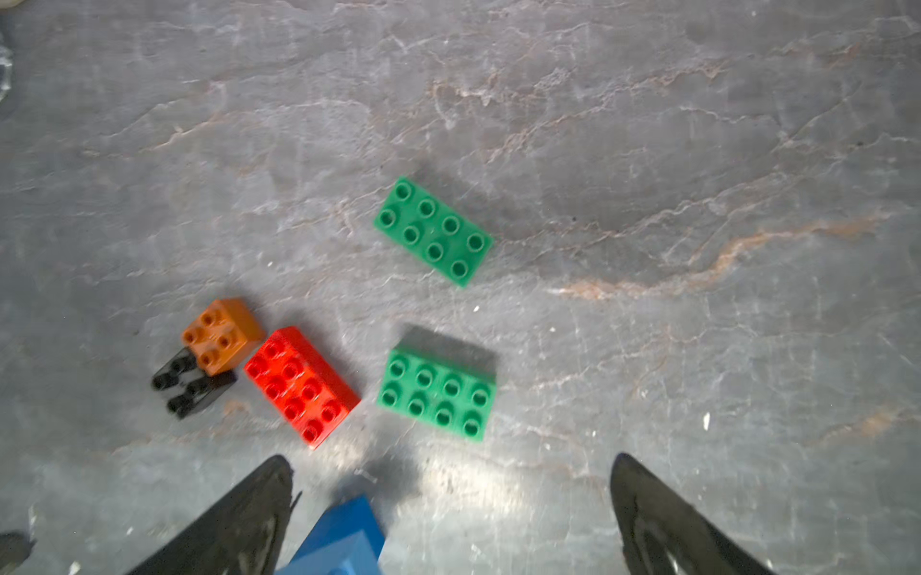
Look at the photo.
[request] Where is the orange square brick left-right relative to the gripper fingers, and how far?
[reply] Left by 5.3 inches.
[request] Give the along-axis distance from the fingertip plane to the orange square brick.
[reply] ~3.7 inches.
